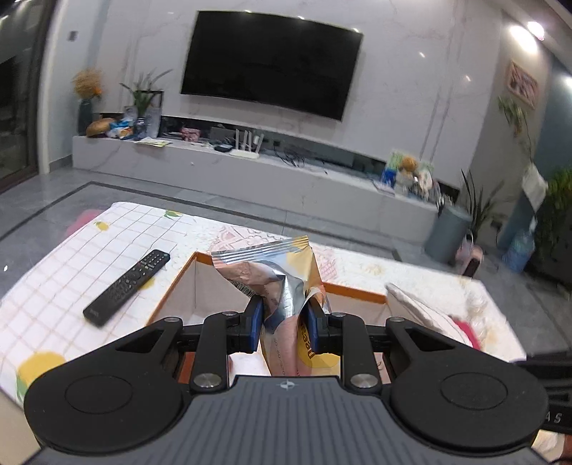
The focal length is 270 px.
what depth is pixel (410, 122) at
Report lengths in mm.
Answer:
Roughly 1677 mm from the viewpoint.
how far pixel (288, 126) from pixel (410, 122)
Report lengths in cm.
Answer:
Close to 91.4 cm.
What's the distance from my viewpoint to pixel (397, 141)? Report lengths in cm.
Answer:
Maybe 176.6 cm.
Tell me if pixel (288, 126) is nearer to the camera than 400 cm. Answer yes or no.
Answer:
Yes
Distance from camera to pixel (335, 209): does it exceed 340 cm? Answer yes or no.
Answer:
No
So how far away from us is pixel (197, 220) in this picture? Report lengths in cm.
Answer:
It's 66.6 cm away.
